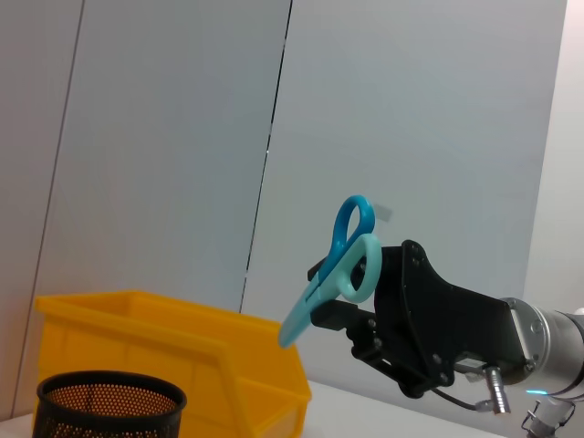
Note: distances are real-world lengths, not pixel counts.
d(the spot at pixel (571, 238), the spot at pixel (273, 349)):
219.0 centimetres
the spot at pixel (129, 201) → the spot at pixel (78, 140) length:
9.9 centimetres
est. distance the spot at pixel (482, 26) to the spot at pixel (578, 65):
188.0 centimetres
the spot at pixel (578, 65) distance from lens:
237.5 centimetres
the spot at pixel (129, 201) or the spot at pixel (273, 349) in front:
The spot at pixel (273, 349)
farther of the spot at pixel (482, 26) and the spot at pixel (78, 140):
The spot at pixel (482, 26)
the spot at pixel (579, 286) distance from lens:
234.0 centimetres
